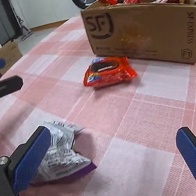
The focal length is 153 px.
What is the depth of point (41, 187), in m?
0.150
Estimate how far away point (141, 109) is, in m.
0.214
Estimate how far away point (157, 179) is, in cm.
14.0
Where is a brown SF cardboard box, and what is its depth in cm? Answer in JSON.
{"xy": [143, 33], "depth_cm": 25.7}
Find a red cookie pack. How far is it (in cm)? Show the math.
Location: (107, 72)
Edge pixels: (83, 77), (130, 66)
Apparent size = sqrt((130 - 83)**2 + (77 - 66)**2) = 48 px
True size ~ 8.2 cm
Distance = focal length * true size / apparent size = 153 * 8.2 / 48 = 26.1 cm
